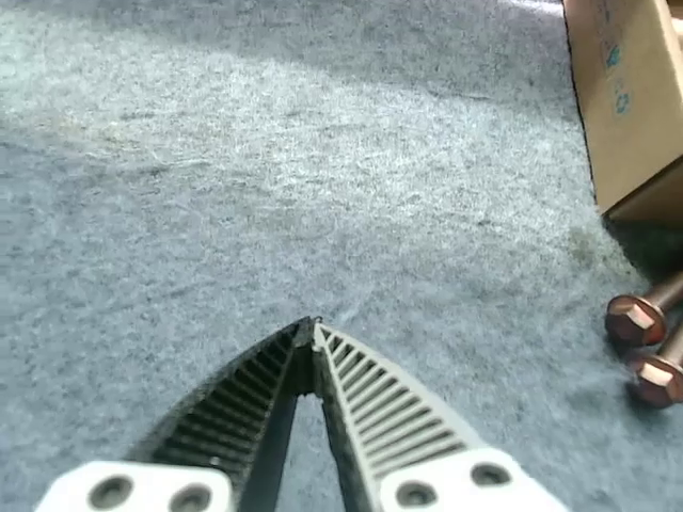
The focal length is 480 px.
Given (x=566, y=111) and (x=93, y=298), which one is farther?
(x=566, y=111)

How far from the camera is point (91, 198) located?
0.173 meters

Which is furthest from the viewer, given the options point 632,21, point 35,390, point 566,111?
point 566,111

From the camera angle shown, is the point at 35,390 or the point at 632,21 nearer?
the point at 35,390

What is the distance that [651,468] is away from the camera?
161 millimetres

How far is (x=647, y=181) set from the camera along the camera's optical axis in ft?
0.573

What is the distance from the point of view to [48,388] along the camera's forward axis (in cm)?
14.6

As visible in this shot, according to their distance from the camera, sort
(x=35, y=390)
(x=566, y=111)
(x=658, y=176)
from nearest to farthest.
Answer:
(x=35, y=390) < (x=658, y=176) < (x=566, y=111)

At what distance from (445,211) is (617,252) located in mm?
71

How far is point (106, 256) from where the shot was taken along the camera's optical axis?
0.541 ft

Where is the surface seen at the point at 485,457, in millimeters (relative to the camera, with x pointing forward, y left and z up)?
(79, -23, -33)

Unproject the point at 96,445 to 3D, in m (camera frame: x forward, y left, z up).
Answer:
(0.142, 0.072, -0.056)

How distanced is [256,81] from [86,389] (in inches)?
5.27

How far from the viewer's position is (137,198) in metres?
0.175

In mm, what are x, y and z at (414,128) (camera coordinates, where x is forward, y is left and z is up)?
(205, -31, 54)

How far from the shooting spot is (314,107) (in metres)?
0.202

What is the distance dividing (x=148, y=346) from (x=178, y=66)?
117 mm

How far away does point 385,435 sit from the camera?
0.089 m

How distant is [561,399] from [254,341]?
0.107 metres

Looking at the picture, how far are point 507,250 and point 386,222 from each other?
4.8cm

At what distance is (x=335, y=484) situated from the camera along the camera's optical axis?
0.146 m

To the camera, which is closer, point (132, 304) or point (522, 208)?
point (132, 304)

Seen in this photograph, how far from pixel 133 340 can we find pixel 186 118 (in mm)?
89
